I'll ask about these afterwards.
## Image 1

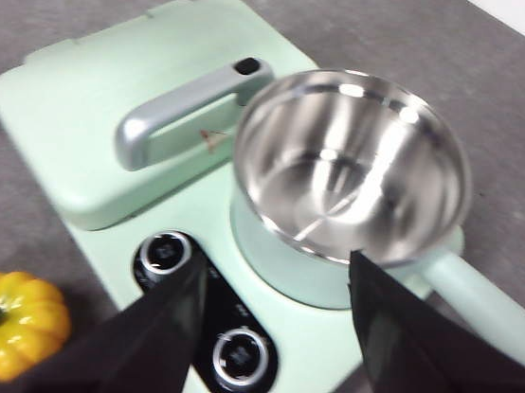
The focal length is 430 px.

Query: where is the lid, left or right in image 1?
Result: Left
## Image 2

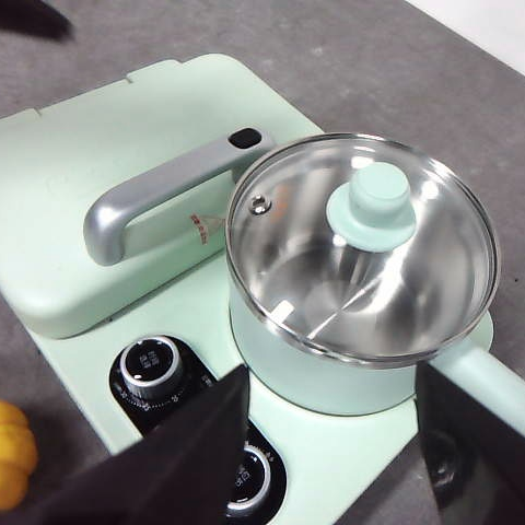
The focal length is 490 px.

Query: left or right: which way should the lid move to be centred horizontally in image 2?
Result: Left
